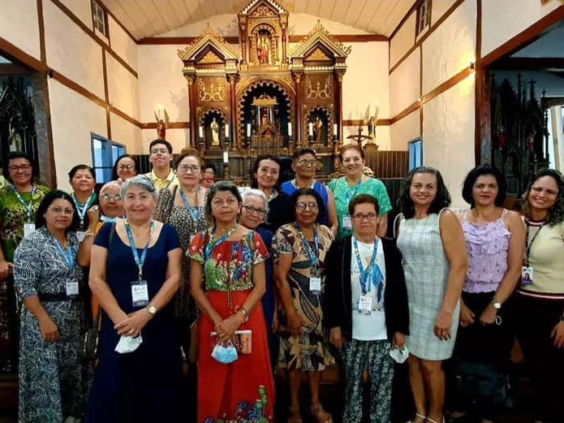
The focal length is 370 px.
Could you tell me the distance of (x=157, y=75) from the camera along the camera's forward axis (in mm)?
8091

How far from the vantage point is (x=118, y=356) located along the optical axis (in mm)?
1793

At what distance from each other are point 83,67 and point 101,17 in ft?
4.43

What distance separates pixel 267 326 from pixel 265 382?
0.28 metres

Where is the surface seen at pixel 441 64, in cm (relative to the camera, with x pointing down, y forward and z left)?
(-220, 554, -240)

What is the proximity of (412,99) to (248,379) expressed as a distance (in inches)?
252

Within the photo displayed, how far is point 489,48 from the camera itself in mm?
4249

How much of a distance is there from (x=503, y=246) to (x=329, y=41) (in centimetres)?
614

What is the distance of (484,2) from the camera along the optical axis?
4.32 m

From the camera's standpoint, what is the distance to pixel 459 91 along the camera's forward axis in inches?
198

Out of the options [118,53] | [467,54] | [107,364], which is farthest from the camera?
[118,53]

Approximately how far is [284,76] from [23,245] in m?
6.18

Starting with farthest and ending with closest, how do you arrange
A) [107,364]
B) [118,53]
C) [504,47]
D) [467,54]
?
[118,53]
[467,54]
[504,47]
[107,364]

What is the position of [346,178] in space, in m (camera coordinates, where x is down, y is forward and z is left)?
(-0.25, 2.84, -0.50)

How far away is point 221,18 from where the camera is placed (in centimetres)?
810

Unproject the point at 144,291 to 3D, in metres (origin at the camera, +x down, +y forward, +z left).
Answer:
(0.38, 1.76, 0.66)

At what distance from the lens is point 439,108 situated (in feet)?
18.8

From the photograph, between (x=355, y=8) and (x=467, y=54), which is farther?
(x=355, y=8)

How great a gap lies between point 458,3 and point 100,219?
523 cm

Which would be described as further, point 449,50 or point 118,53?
point 118,53

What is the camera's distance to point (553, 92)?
678 cm

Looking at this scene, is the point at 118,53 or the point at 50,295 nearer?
the point at 50,295

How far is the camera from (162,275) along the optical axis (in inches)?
71.8
